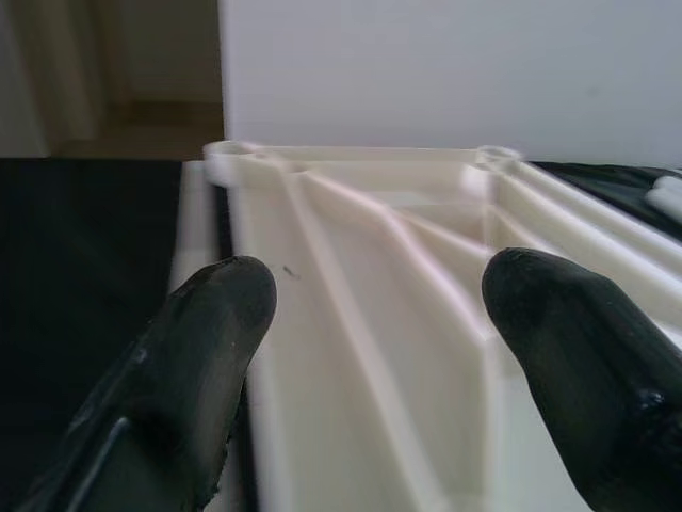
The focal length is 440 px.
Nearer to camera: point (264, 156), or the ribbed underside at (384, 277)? ribbed underside at (384, 277)
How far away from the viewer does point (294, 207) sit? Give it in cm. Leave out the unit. 34.8
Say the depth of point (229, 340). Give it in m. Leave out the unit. 0.075
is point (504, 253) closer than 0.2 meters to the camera Yes.
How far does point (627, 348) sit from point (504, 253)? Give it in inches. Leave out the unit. 1.6
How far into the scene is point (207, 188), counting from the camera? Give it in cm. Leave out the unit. 39.9
